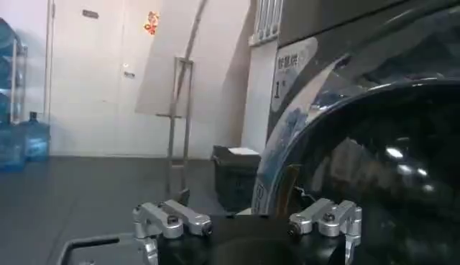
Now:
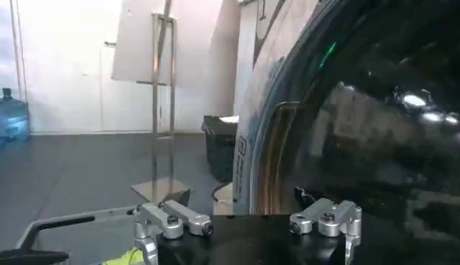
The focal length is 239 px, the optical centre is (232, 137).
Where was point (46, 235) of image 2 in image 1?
[77, 255]
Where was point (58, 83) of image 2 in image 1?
[80, 108]
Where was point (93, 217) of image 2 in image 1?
[118, 239]
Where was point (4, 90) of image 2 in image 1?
[31, 113]
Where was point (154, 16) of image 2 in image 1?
[176, 59]
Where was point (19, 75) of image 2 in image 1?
[46, 101]
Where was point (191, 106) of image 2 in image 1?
[201, 134]
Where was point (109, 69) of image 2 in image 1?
[129, 99]
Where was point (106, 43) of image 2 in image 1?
[125, 73]
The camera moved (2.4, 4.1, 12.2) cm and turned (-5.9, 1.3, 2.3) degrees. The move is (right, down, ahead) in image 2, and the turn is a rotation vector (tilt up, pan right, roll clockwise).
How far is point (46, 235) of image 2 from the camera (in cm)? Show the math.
Match in image 1: (77, 255)
Lens distortion: small
With the camera's turn undone = (77, 255) rotated by (5.9, -1.3, -2.3) degrees = (81, 233)
Disparity in x = 81 - 46 = 35 px
Pixels from centre = 81 - 232 = -151 px
Depth = (focal length · move right - pixels from centre · move ahead) / disparity = (239 · 2.4 - (-151) · 12.2) / 35 = (573.6 - (-1842.2)) / 35 = 2415.8 / 35 = 69.0 cm
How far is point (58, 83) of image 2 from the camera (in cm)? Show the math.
Match in image 1: (80, 108)
Lens distortion: small
With the camera's turn undone = (80, 108) rotated by (5.9, -1.3, -2.3) degrees = (68, 88)
Disparity in x = 68 - 58 = 10 px
Pixels from centre = 68 - 232 = -164 px
Depth = (focal length · move right - pixels from centre · move ahead) / disparity = (239 · 2.4 - (-164) · 12.2) / 10 = (573.6 - (-2000.8)) / 10 = 2574.4 / 10 = 257.4 cm
